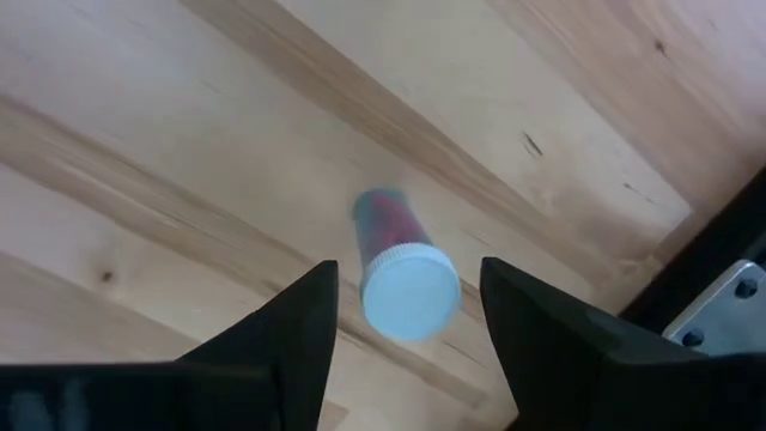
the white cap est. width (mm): 24
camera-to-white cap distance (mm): 92
